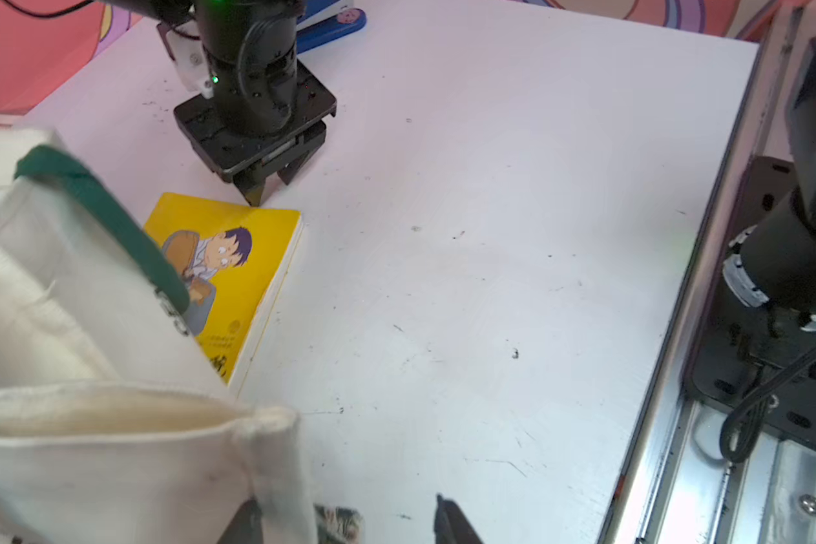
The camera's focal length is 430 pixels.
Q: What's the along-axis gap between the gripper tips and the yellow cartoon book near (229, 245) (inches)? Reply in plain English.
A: The yellow cartoon book near (229, 245) lies ahead of the gripper tips, along the gripper axis, by 11.4 inches.
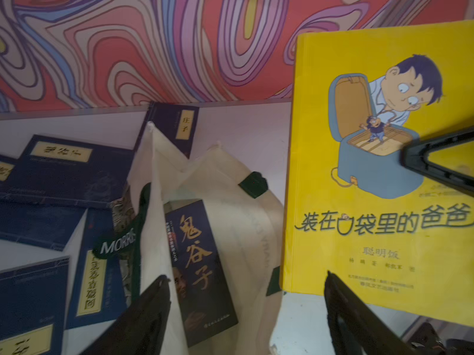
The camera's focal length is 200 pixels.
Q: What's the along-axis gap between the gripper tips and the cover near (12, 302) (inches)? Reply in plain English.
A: The cover near (12, 302) lies ahead of the gripper tips, along the gripper axis, by 4.8 inches.
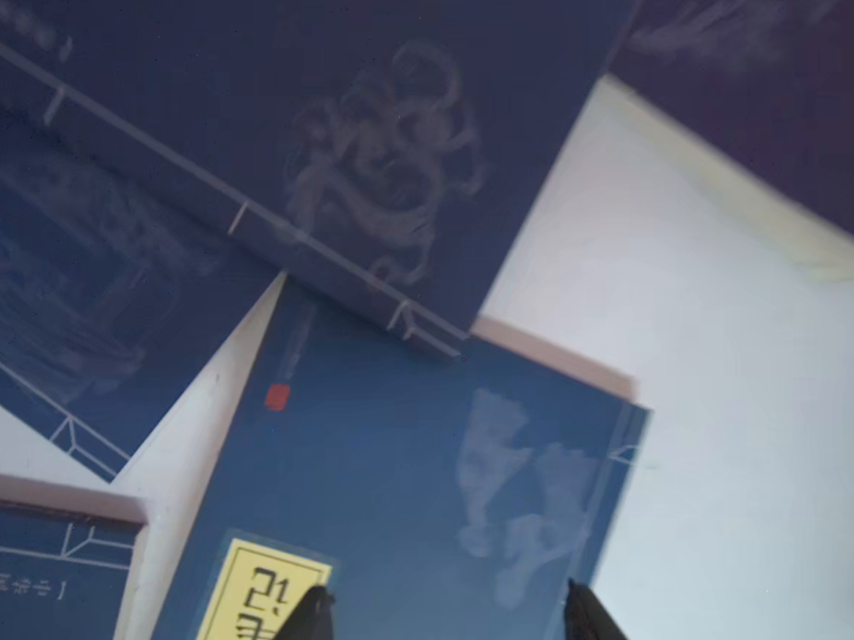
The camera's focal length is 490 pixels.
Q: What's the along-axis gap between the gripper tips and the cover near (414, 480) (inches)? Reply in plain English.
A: The cover near (414, 480) lies ahead of the gripper tips, along the gripper axis, by 2.4 inches.
